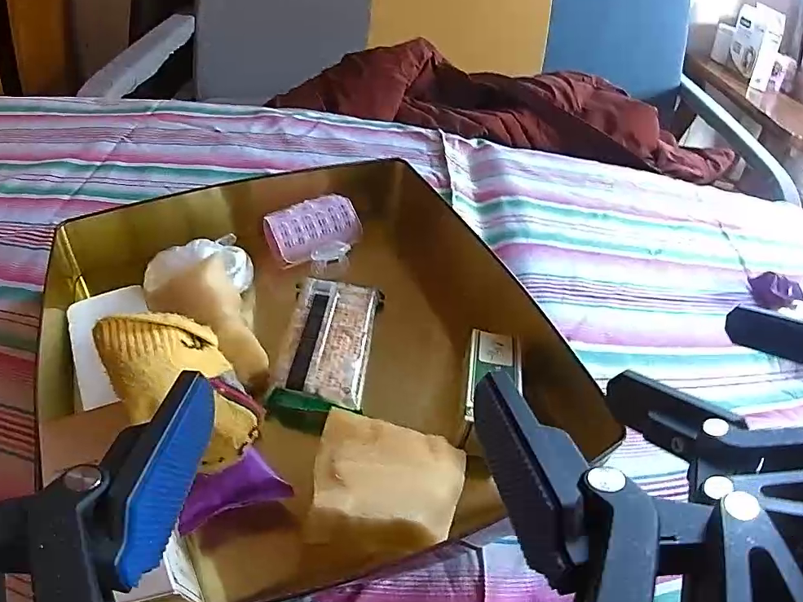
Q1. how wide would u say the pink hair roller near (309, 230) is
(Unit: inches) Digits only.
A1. 1.6

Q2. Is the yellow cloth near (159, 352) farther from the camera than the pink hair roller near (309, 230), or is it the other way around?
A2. pink hair roller

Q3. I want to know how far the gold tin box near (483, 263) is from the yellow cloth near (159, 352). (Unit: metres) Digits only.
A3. 0.213

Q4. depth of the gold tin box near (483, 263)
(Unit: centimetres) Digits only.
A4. 32.1

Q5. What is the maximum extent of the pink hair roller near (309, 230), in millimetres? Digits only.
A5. 70

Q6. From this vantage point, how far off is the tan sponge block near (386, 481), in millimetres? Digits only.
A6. 204

